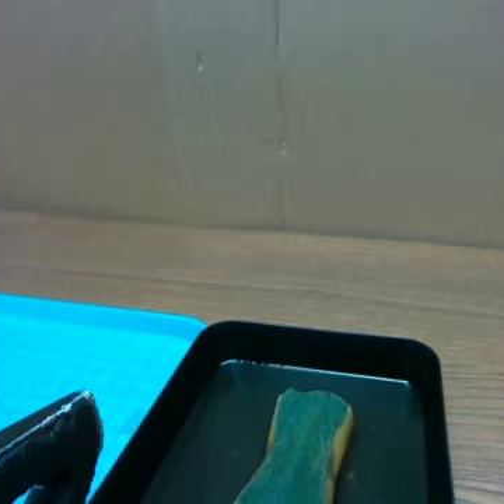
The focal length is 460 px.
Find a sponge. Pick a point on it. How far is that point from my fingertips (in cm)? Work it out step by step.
Where the fingertips would meet: at (314, 417), depth ~ 9.5 cm
Sponge: at (293, 478), depth ~ 25.4 cm
Ahead = object depth - fingertip depth = 25.4 - 9.5 = 15.9 cm
Right of the fingertips ~ -1.2 cm
Down from the fingertips ~ 9.3 cm
Straight-line distance = sqrt(ahead**2 + right**2 + down**2) = sqrt(15.9**2 + (-1.2)**2 + 9.3**2) = 18.5 cm
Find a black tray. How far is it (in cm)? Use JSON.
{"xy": [189, 459], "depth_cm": 29.2}
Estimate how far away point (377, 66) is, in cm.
53.8
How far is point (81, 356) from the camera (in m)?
0.39
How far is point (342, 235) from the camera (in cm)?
63.7
